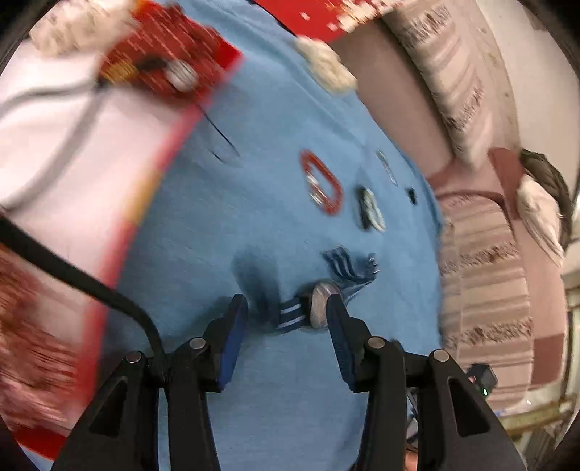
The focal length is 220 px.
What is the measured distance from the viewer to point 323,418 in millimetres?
145

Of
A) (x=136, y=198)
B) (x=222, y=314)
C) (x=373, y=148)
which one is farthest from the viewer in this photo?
(x=373, y=148)

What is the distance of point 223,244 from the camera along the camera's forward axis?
120mm

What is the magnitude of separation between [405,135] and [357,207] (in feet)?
1.439

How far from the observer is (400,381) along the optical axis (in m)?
0.051

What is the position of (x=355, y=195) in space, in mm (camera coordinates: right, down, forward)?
(76, -53, 241)

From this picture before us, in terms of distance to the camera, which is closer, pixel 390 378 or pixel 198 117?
pixel 390 378

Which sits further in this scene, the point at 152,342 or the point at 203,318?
the point at 203,318

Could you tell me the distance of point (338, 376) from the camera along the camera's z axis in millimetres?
168

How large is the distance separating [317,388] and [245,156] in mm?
182

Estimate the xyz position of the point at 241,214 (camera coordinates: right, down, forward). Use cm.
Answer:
(-2.8, -1.7, 13.2)

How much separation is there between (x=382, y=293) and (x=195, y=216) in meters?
0.232

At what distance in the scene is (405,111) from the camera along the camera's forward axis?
0.441 metres

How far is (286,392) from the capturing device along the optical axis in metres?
0.127

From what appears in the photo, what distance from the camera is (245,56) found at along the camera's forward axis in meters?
0.154

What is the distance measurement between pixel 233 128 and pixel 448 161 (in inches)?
27.84

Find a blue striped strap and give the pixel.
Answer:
(321,303)

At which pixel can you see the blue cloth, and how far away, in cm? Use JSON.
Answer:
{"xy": [276, 203], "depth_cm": 15.4}

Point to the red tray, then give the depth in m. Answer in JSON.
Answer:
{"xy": [120, 232], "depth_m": 0.079}

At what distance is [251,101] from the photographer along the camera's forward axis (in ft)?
0.499
